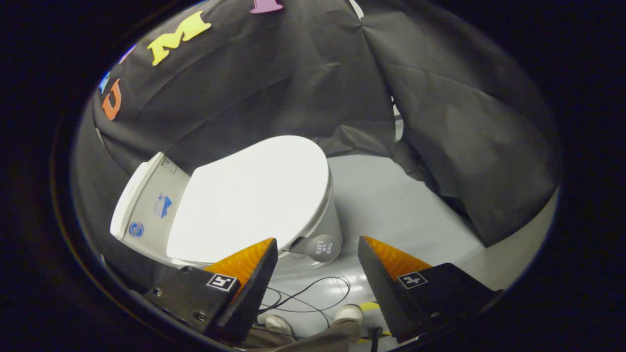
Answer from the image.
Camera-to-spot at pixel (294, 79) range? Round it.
29 inches

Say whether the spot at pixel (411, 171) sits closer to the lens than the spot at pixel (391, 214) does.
no

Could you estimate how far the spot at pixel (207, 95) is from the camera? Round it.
26 inches

